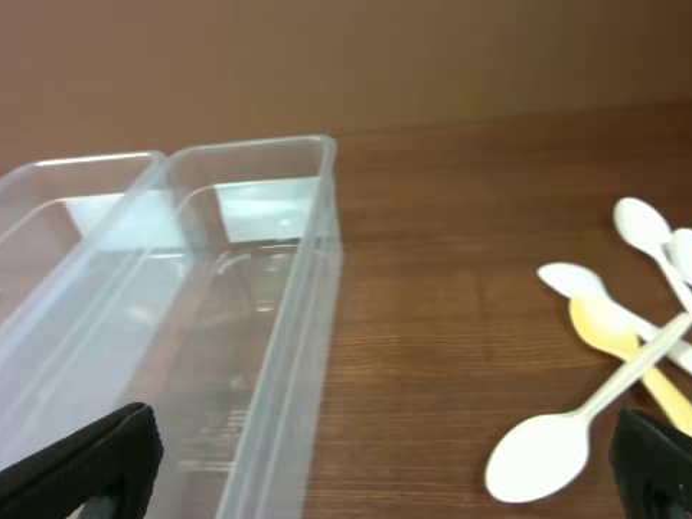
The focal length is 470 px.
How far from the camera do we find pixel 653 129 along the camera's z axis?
0.49 metres

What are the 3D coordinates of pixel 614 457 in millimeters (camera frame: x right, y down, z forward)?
(55, 41, 91)

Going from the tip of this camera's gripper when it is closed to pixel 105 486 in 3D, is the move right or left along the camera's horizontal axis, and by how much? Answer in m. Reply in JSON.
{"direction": "left", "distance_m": 0.048}

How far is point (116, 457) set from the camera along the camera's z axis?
0.08 metres

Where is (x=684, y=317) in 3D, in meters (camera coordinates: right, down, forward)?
(0.211, 0.036, 0.273)

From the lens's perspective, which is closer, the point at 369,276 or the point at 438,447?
the point at 438,447

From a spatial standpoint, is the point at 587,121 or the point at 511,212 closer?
the point at 511,212

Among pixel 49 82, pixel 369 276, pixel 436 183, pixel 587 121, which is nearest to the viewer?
pixel 369 276

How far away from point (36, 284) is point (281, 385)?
0.868 feet

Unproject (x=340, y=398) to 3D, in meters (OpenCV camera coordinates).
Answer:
(-0.002, 0.084, 0.283)

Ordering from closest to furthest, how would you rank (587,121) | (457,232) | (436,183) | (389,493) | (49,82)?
(389,493)
(457,232)
(436,183)
(587,121)
(49,82)

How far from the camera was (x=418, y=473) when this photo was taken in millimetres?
238

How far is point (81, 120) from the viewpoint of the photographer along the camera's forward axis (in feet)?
2.01

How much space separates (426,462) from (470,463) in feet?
0.08

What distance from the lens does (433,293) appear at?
34.2cm

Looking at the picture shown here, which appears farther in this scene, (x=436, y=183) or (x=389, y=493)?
(x=436, y=183)

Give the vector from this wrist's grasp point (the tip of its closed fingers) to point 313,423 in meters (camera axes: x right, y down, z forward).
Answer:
(-0.026, 0.059, 0.176)

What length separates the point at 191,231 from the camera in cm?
41.3

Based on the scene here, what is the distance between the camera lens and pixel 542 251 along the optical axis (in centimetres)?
35.9

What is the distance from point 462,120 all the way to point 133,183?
388mm

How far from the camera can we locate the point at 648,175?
1.384ft

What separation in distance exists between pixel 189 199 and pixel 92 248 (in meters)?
0.09

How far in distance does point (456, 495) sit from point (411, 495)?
0.02 m

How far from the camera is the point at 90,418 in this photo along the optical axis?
0.30m

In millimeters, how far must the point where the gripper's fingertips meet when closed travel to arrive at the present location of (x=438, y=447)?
172

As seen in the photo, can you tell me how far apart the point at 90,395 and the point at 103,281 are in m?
0.07

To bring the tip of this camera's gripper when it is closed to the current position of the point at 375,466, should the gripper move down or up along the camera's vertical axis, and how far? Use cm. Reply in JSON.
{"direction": "down", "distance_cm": 7.4}
